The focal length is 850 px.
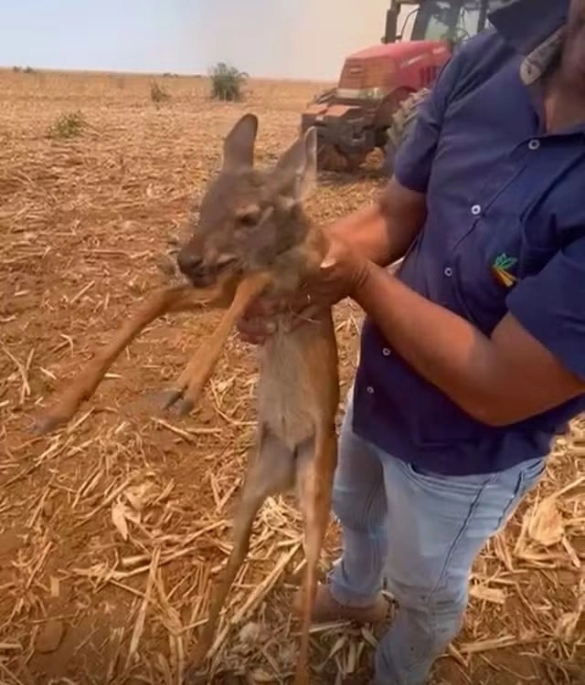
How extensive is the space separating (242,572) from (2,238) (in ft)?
9.98

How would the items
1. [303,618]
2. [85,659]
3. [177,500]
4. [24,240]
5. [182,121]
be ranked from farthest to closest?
[182,121]
[24,240]
[177,500]
[85,659]
[303,618]

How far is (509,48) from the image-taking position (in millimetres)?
1679

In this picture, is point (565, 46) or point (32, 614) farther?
point (32, 614)

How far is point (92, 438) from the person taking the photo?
3264mm

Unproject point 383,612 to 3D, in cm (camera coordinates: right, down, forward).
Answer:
(28, 83, 260)

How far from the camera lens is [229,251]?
1695mm

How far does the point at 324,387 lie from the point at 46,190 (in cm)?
459

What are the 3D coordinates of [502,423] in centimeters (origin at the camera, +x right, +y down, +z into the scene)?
(39, 15, 159)

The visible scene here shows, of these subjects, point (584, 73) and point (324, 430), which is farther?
point (324, 430)

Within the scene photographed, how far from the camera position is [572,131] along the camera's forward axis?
144 centimetres

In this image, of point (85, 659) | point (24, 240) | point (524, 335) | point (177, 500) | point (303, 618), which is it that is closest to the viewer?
point (524, 335)

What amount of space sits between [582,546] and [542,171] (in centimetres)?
186

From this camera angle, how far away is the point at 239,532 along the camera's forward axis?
2.20 m

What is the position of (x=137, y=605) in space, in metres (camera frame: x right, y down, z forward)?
(-0.48, 0.81, 2.61)

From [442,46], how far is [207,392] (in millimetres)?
5345

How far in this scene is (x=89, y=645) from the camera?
2.48 m

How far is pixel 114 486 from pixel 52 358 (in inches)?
37.2

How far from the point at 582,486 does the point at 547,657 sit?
85 centimetres

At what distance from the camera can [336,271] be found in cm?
161

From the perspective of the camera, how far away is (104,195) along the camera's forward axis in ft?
19.8

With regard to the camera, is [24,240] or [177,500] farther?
[24,240]

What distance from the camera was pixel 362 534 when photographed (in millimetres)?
2293
